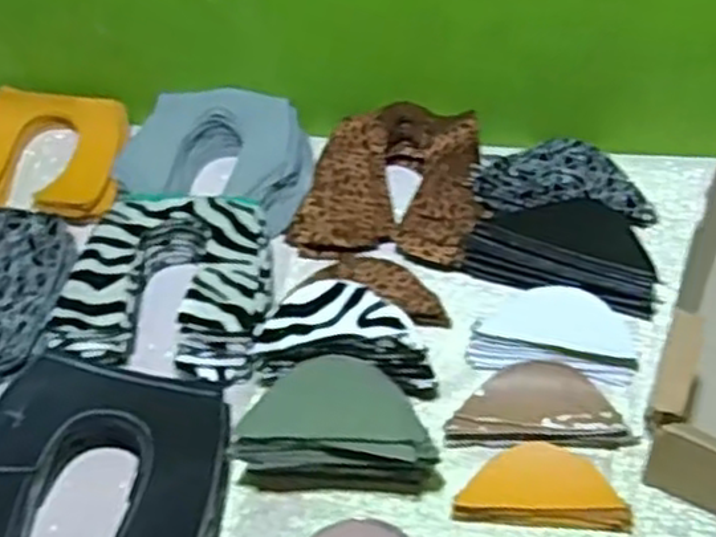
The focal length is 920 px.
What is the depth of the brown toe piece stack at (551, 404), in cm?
64.8
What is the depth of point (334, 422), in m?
0.575
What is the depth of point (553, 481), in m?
0.600
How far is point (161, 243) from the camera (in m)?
0.692
